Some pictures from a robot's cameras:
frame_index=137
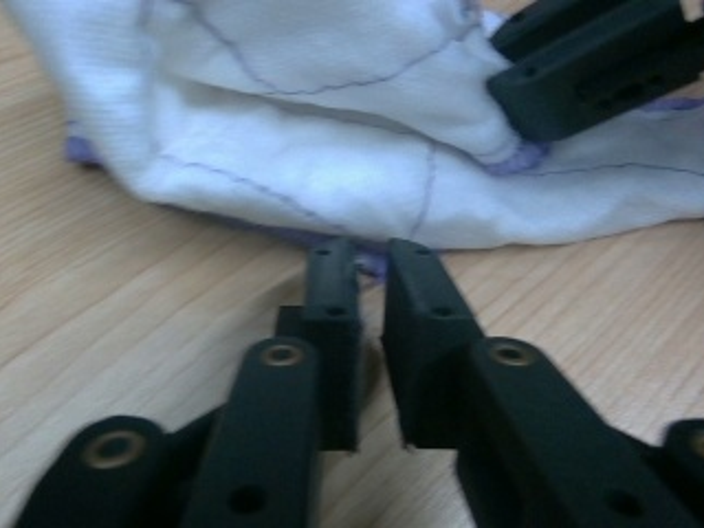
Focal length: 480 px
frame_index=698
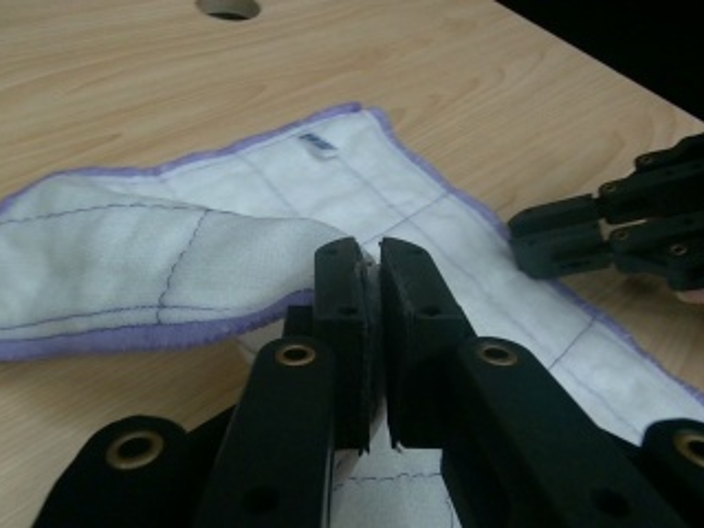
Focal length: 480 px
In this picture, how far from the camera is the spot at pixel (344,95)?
About 317 mm from the camera.
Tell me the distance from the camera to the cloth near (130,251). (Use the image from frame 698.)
It's roughly 131 mm from the lens.
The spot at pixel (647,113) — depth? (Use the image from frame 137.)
It's about 144 mm away.
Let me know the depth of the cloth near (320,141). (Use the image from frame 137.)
Estimated at 112 mm.
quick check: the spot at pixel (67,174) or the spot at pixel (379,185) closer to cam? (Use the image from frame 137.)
The spot at pixel (379,185), by the look of it.
